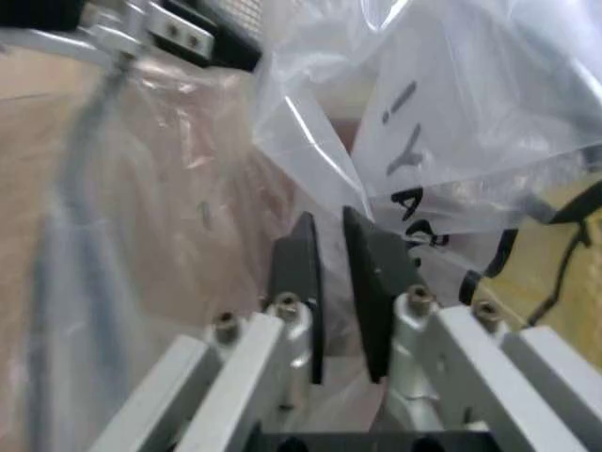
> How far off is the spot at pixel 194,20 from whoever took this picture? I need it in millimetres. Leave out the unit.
150
